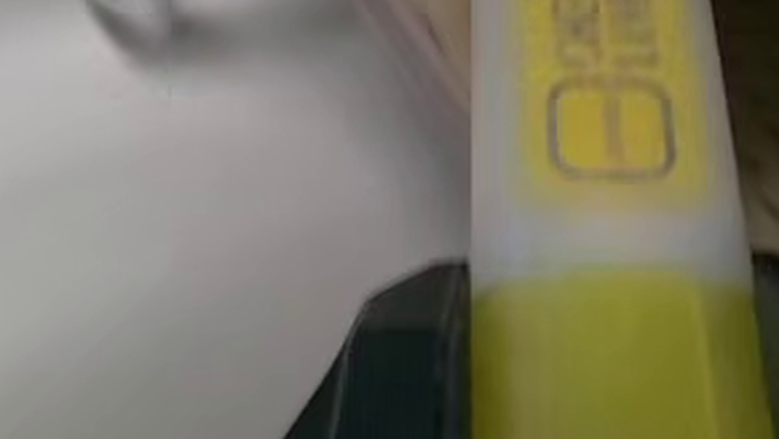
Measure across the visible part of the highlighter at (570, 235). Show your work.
Actual span ≈ 2.4 cm
Endpoints: (471, 237), (744, 234)
Apparent span = √((744 - 471)² + (237 - 234)²) = 273 px
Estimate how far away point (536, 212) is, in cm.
9.3
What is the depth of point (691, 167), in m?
0.096
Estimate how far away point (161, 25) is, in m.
0.175
